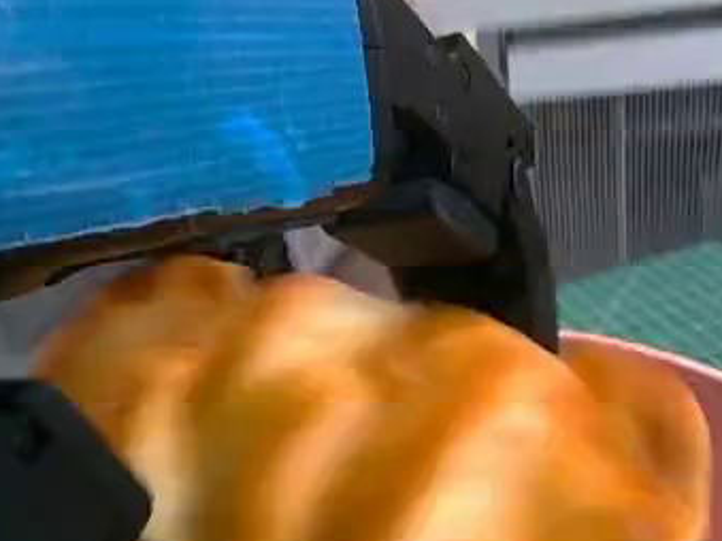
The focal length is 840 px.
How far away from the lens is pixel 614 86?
0.911 meters

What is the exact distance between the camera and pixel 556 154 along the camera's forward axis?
1.178m

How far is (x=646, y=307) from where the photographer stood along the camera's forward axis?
0.388 metres

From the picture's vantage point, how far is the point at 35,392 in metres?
0.092

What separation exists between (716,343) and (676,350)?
0.018 meters

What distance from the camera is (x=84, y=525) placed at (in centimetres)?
9.4

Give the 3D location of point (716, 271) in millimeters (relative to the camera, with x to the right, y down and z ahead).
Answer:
(174, 1, 408)

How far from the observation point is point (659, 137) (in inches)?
45.15

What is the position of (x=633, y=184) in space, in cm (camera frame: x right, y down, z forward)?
(38.2, -12.0, 118.1)

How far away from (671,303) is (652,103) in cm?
81.4

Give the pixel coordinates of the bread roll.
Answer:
(412,484)

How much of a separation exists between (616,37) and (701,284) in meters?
0.565

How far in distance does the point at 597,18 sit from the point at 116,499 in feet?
2.922

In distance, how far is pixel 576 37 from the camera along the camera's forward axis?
0.915 metres

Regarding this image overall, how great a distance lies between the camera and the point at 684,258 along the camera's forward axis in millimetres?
423
